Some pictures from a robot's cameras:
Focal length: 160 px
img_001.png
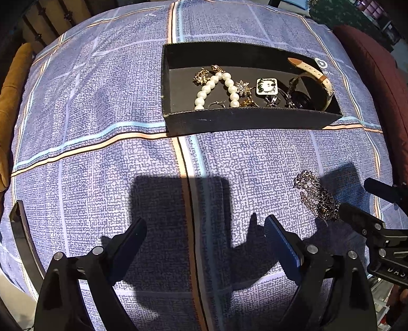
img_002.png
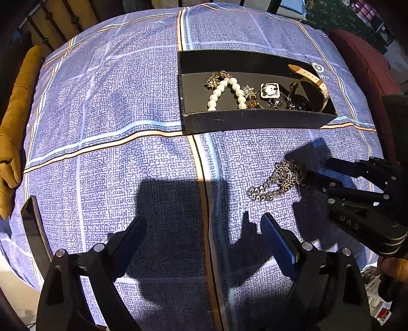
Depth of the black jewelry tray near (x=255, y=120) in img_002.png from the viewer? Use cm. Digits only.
15.1
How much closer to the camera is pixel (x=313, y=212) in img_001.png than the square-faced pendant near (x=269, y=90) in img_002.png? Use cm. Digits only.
3.3
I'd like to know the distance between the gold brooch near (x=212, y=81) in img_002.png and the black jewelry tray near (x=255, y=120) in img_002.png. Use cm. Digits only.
7.9
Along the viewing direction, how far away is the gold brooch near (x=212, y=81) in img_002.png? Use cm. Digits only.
17.7
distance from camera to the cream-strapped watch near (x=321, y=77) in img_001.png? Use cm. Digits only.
11.7
